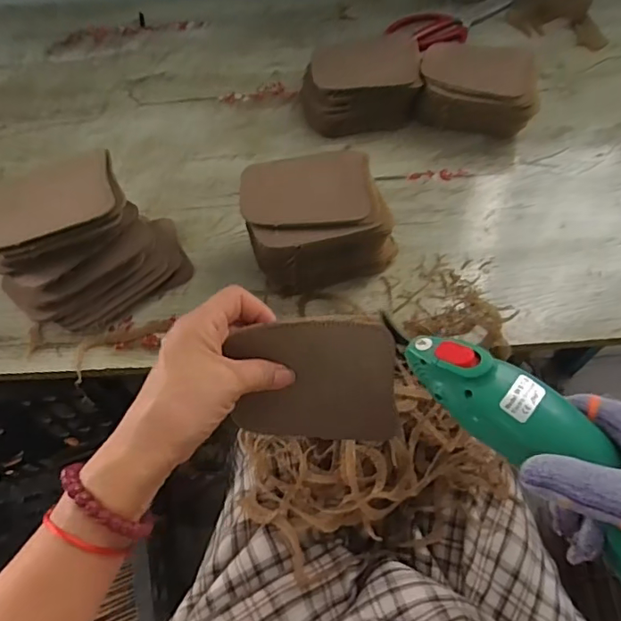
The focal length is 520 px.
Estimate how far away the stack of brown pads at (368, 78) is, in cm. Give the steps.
Opposite edges: (301, 86), (422, 86)
True size ≈ 14.3 cm
Size in the image = 422 - 301 = 121 px
Depth = focal length * true size / size in the image = 520 * 14.3 / 121 = 61.5 cm
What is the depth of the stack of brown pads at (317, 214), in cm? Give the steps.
Opposite edges: (249, 239), (385, 201)
True size ≈ 13.7 cm
Size in the image = sqrt((385 - 249)^2 + (239 - 201)^2) = 141 px
Depth = focal length * true size / size in the image = 520 * 13.7 / 141 = 50.5 cm
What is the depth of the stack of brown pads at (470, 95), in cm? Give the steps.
Opposite edges: (420, 95), (538, 95)
True size ≈ 13.9 cm
Size in the image = 538 - 420 = 118 px
Depth = focal length * true size / size in the image = 520 * 13.9 / 118 = 61.3 cm
